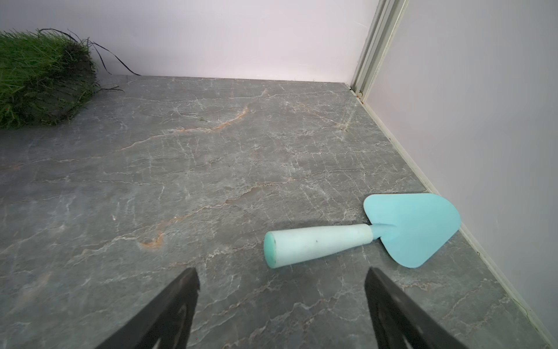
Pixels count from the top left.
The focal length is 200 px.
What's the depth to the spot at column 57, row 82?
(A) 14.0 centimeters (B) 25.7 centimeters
(B)
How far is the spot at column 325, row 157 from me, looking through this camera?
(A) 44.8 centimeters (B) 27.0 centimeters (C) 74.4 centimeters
(B)
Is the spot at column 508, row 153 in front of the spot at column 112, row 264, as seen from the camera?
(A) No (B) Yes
(A)
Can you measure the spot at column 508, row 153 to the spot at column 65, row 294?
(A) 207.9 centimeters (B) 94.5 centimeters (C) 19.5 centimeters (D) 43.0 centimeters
(D)
